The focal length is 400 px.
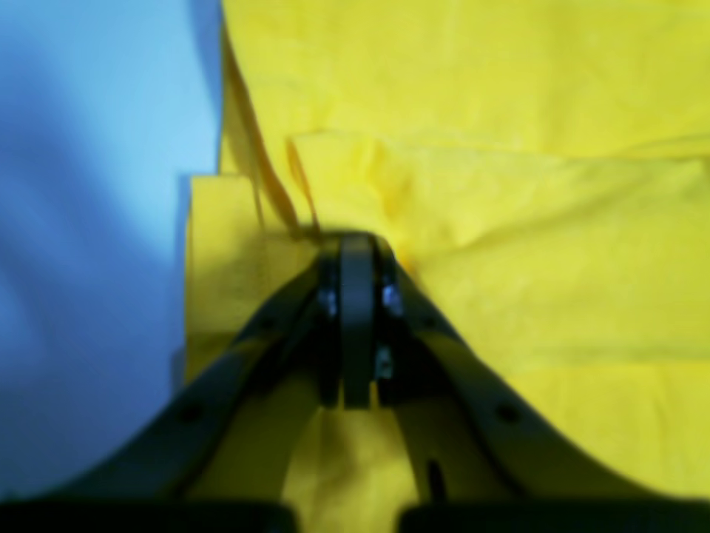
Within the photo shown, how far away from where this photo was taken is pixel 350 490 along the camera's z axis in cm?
13.0

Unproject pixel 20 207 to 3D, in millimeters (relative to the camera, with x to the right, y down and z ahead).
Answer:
(-122, -21, 144)

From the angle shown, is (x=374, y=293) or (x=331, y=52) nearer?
(x=374, y=293)

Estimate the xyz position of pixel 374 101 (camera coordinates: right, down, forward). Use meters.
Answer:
(0.007, -0.055, 0.135)

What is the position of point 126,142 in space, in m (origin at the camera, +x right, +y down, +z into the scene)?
(-0.079, -0.043, 0.138)

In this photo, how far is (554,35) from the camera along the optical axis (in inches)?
4.93

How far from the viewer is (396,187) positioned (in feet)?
0.424

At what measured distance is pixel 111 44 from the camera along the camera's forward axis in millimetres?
139

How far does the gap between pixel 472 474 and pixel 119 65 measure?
0.532 ft

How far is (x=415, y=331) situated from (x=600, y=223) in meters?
0.081

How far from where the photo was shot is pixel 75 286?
142 mm

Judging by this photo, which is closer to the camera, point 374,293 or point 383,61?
point 374,293

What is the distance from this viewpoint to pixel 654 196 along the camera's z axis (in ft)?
0.407

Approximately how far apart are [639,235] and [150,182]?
16.0 centimetres

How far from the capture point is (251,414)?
6.9cm

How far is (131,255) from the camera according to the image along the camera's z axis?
139 millimetres

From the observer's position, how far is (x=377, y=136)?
131mm

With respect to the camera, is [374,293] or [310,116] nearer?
[374,293]

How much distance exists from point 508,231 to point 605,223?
30 millimetres

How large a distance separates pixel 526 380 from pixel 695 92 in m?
0.105

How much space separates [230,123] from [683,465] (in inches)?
7.10
